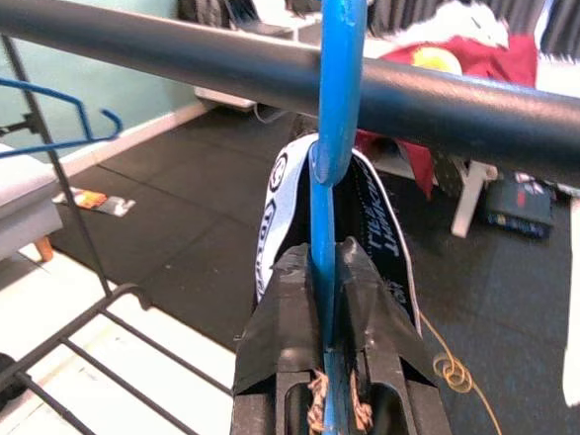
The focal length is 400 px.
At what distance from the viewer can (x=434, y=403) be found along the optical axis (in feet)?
0.224

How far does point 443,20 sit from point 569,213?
844 millimetres

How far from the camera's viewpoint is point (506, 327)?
108.5 cm

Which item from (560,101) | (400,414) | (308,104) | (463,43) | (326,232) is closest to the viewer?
(400,414)

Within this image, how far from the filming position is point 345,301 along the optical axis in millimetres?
78

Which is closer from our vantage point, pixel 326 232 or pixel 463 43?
pixel 326 232

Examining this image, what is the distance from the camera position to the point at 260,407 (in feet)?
0.216

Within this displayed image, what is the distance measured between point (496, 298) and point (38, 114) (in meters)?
1.224

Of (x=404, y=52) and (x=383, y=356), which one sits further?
(x=404, y=52)

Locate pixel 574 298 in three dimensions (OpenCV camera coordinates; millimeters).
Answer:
(809, 229, 1160)

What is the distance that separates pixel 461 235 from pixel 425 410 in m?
1.422

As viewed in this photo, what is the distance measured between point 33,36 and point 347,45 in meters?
0.186

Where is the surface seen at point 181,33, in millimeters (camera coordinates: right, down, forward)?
(-40, -68, 145)

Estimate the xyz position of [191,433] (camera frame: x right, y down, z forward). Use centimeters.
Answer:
(-18.8, 41.1, 76.3)

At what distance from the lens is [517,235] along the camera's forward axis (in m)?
1.368

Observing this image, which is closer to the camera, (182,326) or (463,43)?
(182,326)

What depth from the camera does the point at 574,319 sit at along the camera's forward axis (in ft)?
3.620

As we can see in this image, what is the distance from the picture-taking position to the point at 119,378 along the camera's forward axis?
33.66 inches

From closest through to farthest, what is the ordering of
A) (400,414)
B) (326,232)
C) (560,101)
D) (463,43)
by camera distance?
1. (400,414)
2. (326,232)
3. (560,101)
4. (463,43)

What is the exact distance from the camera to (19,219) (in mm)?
1109

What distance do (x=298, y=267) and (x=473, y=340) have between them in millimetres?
1124

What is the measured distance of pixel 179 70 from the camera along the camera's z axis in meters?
0.152

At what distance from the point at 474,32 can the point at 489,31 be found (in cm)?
5.7
